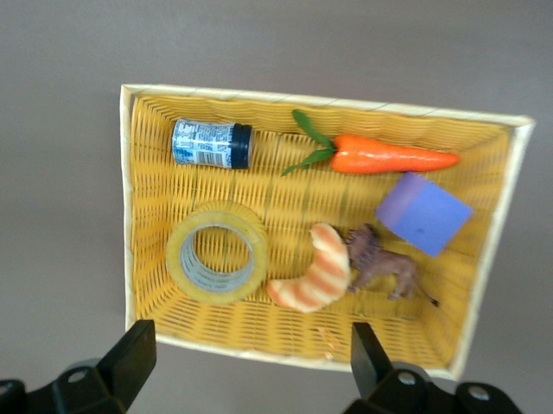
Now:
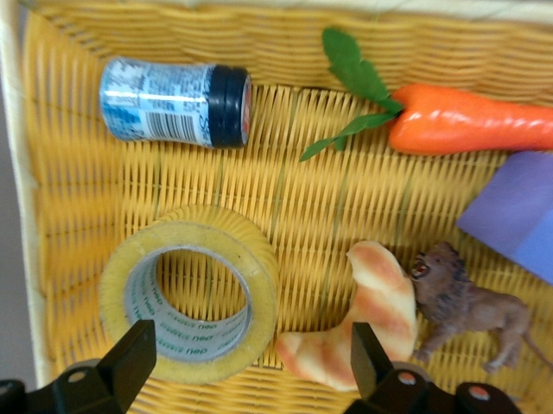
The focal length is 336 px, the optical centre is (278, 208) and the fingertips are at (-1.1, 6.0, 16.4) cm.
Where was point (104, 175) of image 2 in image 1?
[164, 182]
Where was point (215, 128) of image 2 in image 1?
[234, 159]
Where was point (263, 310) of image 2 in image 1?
[259, 261]
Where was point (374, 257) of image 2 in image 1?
[324, 232]
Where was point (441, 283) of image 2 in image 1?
[361, 247]
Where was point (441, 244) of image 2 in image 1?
[364, 225]
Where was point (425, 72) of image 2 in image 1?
[349, 128]
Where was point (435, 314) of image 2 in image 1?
[359, 265]
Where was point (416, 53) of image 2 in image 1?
[342, 120]
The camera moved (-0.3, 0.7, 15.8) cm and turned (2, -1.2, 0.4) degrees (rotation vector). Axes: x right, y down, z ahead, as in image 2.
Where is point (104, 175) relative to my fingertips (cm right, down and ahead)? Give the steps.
Match in image 1: (164, 182)
Lens distortion: small
Without the rotation = (164, 182) rotated by (-2, 1.2, -0.4) degrees = (172, 195)
Shift in x = 172 − 104 = 68 px
Pixels from centre = 172 − 278 = -106 px
Depth = (focal length × move right − pixels from centre × move ahead) ÷ shift = (336 × (-0.3) − (-106) × 15.8) ÷ 68 = (-100.8 − (-1674.8)) ÷ 68 = 1574 ÷ 68 = 23.1 cm
Right of the camera = (x − centre x) × depth ÷ focal length = (104 − 278) × 23.1 ÷ 336 = -12.0 cm
Down from the camera = (y − centre y) × depth ÷ focal length = (175 − 208) × 23.1 ÷ 336 = -2.3 cm
Offset = (right, down, depth) − fingertips = (-12.0, -2.3, 23.1) − (-1.1, 6.0, 16.4) = (-10.9, -8.3, 6.7) cm
Between the fingers? no
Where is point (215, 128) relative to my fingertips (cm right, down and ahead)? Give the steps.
Match in image 1: (234, 159)
Lens distortion: small
Without the rotation = (234, 159) rotated by (-2, 1.2, -0.4) degrees = (241, 171)
Shift in y = 171 − 128 = 43 px
Pixels from centre = 171 − 208 = -37 px
Depth = (focal length × move down − pixels from centre × move ahead) ÷ shift = (336 × 0.7 − (-37) × 15.8) ÷ 43 = (235.2 − (-584.6)) ÷ 43 = 819.8 ÷ 43 = 19.1 cm
Right of the camera = (x − centre x) × depth ÷ focal length = (215 − 278) × 19.1 ÷ 336 = -3.6 cm
Down from the camera = (y − centre y) × depth ÷ focal length = (128 − 208) × 19.1 ÷ 336 = -4.5 cm
Offset = (right, down, depth) − fingertips = (-3.6, -4.5, 19.1) − (-1.1, 6.0, 16.4) = (-2.5, -10.5, 2.7) cm
Between the fingers? no
